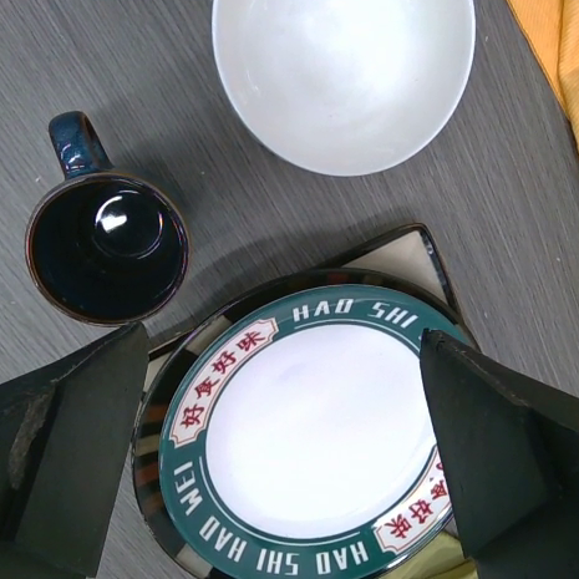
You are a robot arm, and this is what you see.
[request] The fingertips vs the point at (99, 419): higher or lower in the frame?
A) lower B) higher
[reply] B
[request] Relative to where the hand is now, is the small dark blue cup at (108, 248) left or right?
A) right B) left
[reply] B
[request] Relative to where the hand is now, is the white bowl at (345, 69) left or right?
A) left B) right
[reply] B
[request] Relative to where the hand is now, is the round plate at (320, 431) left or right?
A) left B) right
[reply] B
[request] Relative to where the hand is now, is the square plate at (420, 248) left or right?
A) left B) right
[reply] B
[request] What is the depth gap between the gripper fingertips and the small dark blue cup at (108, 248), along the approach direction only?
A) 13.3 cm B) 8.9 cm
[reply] B
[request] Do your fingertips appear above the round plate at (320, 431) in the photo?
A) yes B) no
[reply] A
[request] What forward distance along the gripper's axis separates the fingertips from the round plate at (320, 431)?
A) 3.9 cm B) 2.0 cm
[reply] A
